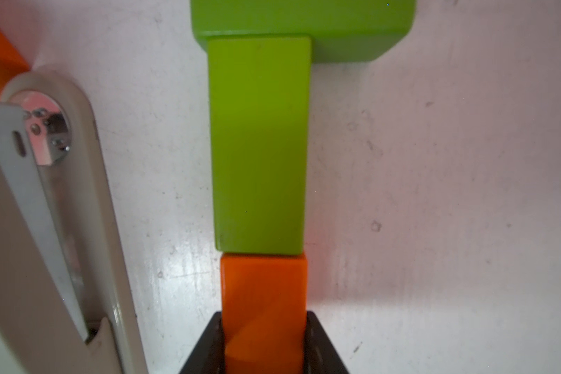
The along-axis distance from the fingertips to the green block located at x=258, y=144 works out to 10 mm.
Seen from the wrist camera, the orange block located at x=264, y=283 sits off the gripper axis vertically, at 26 mm up.
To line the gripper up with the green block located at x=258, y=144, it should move 4 mm left and 67 mm up.
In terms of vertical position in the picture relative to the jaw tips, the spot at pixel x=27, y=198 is further up.
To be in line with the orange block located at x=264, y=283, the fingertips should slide 2 mm left.
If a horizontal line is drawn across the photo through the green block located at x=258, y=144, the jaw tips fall below it.
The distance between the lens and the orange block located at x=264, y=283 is 80 mm.
